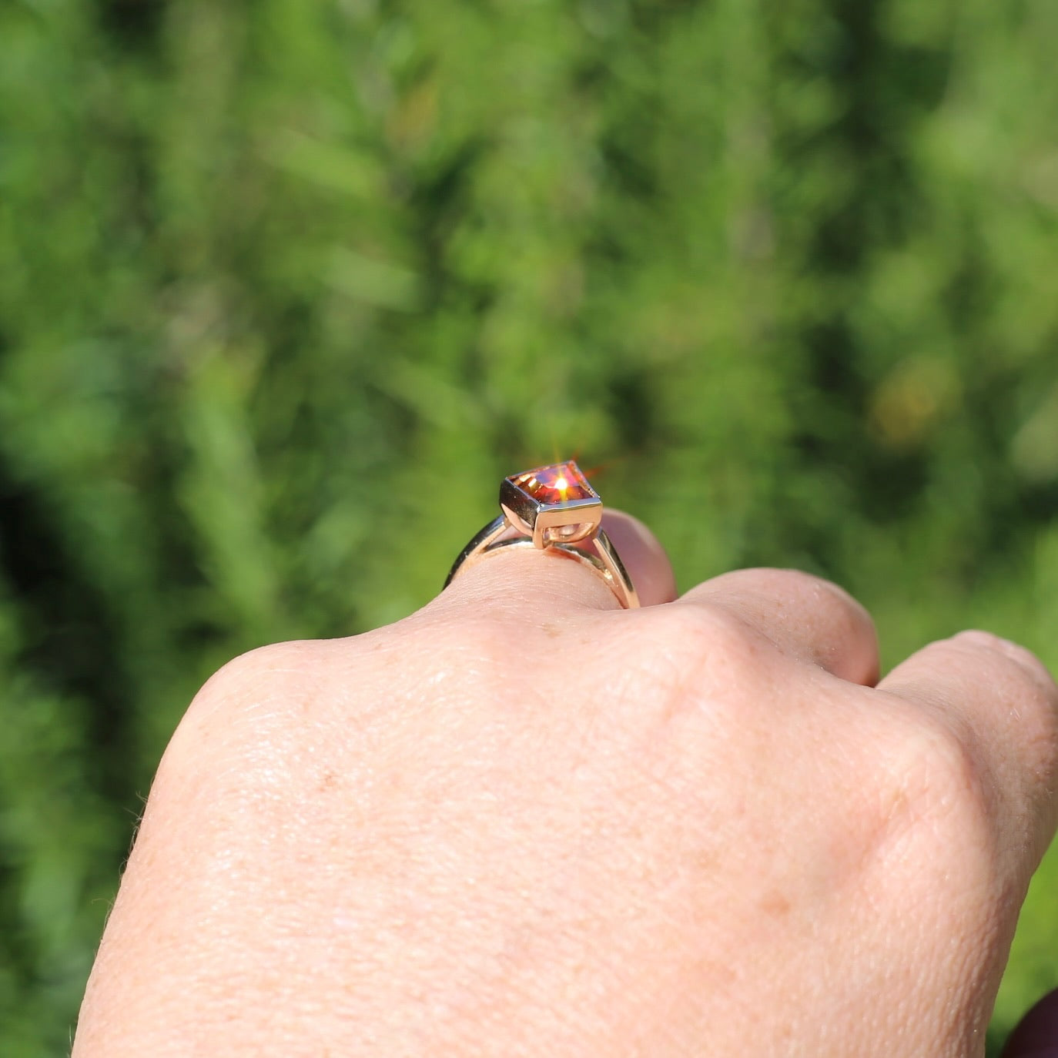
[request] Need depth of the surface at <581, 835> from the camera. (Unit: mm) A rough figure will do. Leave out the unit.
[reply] 141
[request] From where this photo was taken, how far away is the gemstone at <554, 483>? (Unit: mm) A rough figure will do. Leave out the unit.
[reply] 172
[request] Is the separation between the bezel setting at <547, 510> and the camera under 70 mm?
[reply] nope
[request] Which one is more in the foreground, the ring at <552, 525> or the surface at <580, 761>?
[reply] surface at <580, 761>
